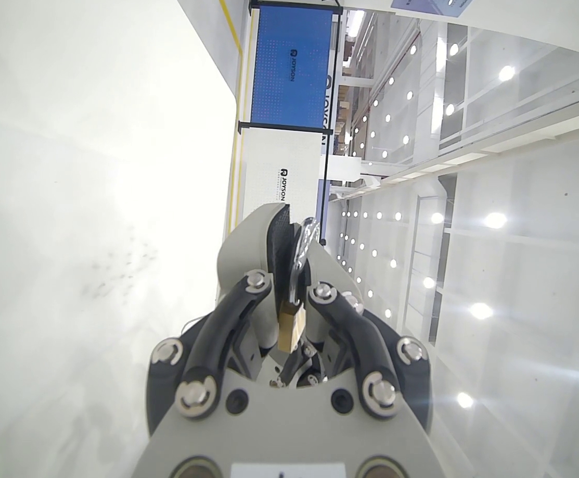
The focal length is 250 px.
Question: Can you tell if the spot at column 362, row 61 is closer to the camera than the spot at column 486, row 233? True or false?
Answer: false

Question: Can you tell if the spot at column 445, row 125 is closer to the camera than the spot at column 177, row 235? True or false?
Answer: false

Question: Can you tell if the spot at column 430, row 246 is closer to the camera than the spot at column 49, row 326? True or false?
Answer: false

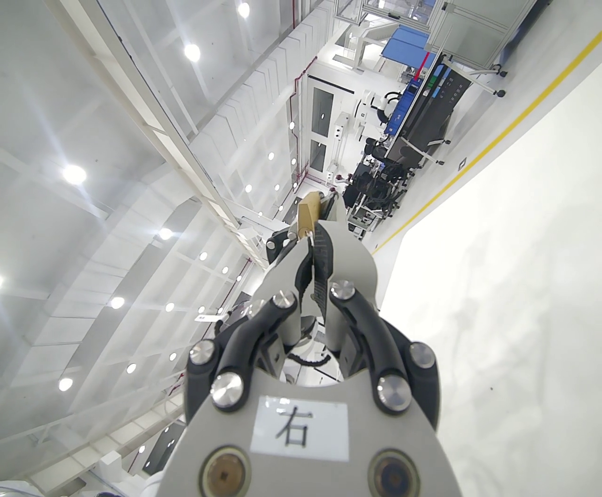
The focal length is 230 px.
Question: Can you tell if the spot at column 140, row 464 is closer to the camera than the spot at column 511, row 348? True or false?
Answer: false

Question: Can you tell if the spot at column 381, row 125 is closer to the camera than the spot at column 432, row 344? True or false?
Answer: false

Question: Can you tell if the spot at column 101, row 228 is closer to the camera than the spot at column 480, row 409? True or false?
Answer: false

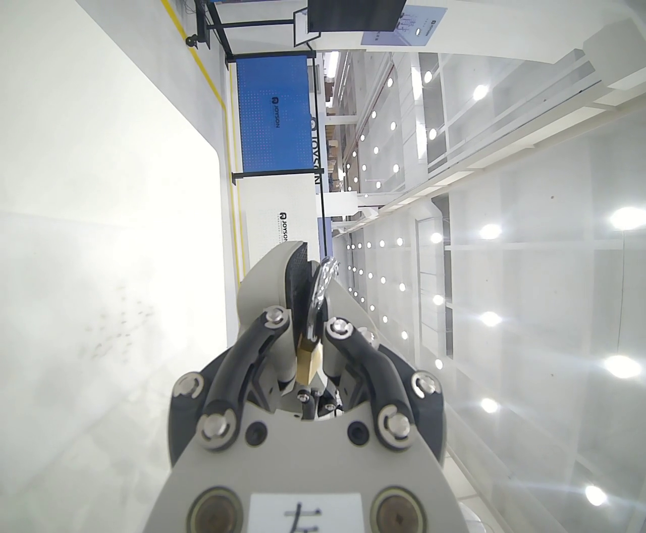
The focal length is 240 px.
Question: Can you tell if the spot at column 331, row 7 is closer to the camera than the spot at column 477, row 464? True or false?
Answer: true

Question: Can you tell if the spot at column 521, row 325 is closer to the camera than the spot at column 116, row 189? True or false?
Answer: false

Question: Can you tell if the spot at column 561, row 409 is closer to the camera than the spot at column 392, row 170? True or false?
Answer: true

